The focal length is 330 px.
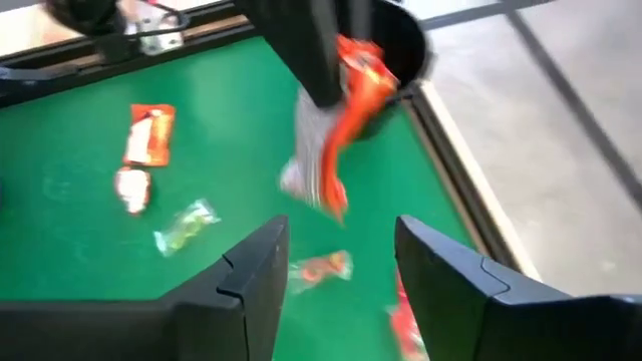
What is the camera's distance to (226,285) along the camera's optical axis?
0.063m

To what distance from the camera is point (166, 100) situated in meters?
0.460

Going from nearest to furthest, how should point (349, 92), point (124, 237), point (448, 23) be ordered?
point (349, 92), point (124, 237), point (448, 23)

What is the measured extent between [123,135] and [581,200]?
1.535 meters

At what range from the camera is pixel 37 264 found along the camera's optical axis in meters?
0.381

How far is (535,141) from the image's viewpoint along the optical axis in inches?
53.12

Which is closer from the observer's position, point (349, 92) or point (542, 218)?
point (349, 92)

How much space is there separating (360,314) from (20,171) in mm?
469

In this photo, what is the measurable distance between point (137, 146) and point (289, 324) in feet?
0.949

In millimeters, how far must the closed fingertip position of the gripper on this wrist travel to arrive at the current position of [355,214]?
295

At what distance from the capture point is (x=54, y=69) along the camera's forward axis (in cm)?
45.5

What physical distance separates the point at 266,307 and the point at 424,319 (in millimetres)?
41

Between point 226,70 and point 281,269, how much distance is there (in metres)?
0.447

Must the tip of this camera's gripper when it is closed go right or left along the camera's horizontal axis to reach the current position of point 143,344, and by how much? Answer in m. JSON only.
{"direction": "left", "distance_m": 0.030}

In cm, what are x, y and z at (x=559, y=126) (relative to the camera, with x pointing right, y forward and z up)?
(102.7, 137.5, 22.1)

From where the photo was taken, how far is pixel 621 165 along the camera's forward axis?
131.1 centimetres

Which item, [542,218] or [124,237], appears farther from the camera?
[542,218]

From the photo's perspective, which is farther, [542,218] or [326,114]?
[542,218]

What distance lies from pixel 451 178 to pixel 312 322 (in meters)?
0.243

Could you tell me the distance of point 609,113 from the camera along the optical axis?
139.7 centimetres

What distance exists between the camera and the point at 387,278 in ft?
1.224

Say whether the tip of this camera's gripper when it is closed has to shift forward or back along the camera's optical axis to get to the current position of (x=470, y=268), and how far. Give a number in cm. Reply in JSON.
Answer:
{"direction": "back", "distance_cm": 4.0}

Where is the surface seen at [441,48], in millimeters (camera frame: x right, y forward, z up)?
(580, 1524, 612)

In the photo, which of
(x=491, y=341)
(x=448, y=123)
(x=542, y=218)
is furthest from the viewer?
(x=542, y=218)

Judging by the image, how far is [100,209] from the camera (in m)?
0.404

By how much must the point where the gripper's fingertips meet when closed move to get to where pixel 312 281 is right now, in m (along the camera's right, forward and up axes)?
(-0.018, 0.258, -0.097)

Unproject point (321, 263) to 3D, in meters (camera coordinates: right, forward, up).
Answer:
(0.003, 0.375, -0.097)
